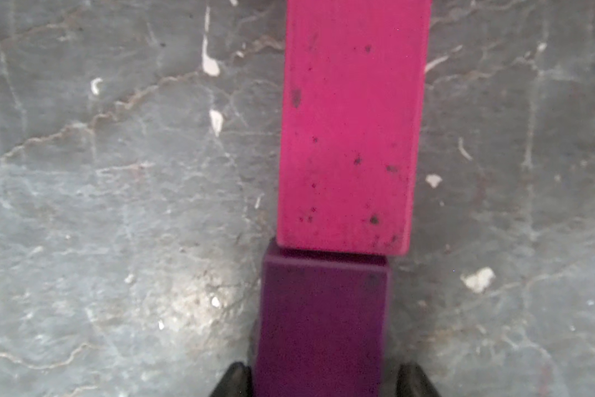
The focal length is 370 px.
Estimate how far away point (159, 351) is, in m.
0.100
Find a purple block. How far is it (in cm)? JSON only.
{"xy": [320, 311], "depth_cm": 8.0}
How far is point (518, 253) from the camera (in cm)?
9.5
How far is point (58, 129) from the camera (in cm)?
9.2
